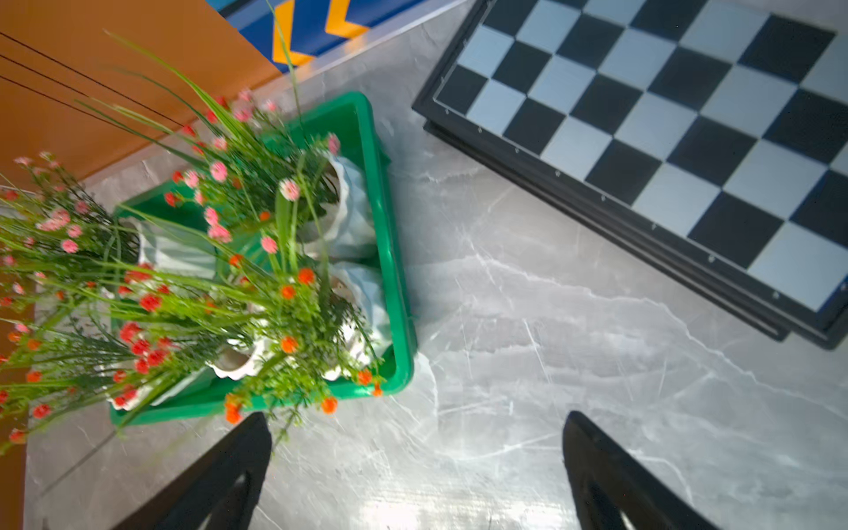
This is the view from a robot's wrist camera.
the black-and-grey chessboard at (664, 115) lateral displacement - right by 17.1 centimetres
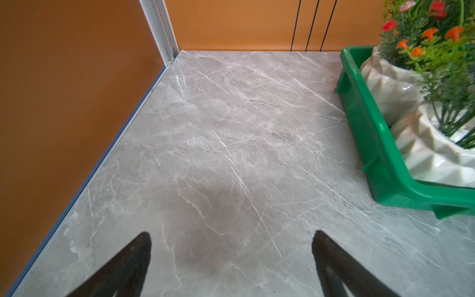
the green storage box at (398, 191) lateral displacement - right by 15.0 centimetres
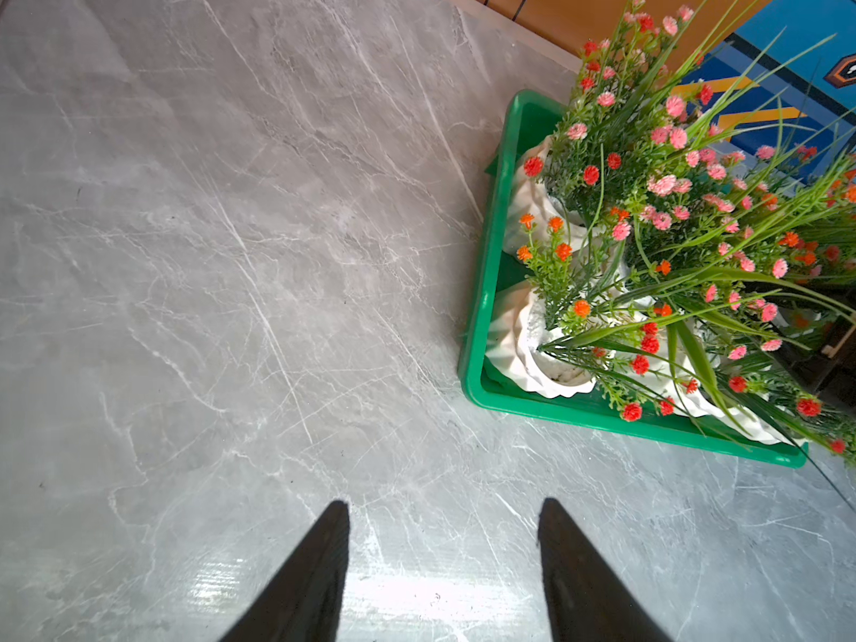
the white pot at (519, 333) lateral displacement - right by 5.1 centimetres
